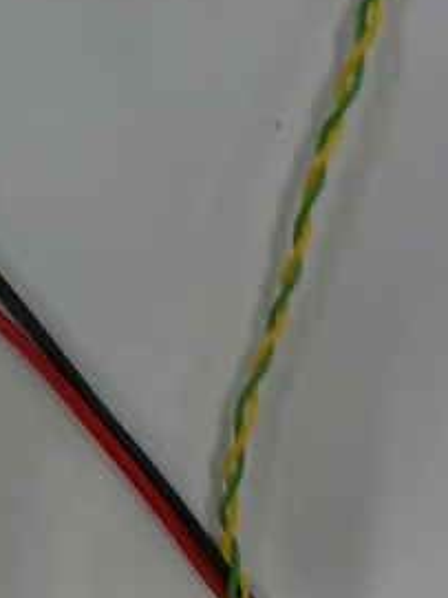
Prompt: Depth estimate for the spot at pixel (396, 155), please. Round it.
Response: 10 centimetres.

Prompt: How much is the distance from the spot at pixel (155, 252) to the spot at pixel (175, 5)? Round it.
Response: 3 centimetres.

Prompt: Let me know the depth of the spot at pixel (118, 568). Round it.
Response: 11 centimetres.

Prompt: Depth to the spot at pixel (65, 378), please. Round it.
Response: 11 centimetres.

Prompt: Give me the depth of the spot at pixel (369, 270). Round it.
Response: 11 centimetres.

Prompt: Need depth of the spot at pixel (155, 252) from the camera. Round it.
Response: 10 centimetres.

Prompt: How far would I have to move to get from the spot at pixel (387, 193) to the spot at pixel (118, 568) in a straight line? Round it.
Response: 6 centimetres.

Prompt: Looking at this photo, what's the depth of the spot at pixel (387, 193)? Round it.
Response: 11 centimetres.

